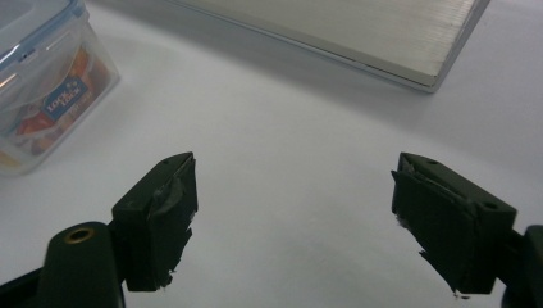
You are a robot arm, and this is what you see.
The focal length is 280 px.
Estimate the camera's range to pixel (302,170). (in metres) Leave out the unit. Answer: 0.182
Check whether the distance from the camera to pixel (461,273) exceeds 0.096 m. Return a boolean. Answer: False
Checking: how far is the box at (44,82) from my camera right now, in metres? Leave out the unit. Answer: 0.182
For this image, determine the depth of pixel (132,163). (in metres) Leave out the unit. Answer: 0.195
How far off is pixel (302,170) from pixel (461,273), in metres? Leave out the unit. Answer: 0.119
So is pixel (389,62) further from the camera than 0.4 m, would you say? Return a boolean. Answer: False
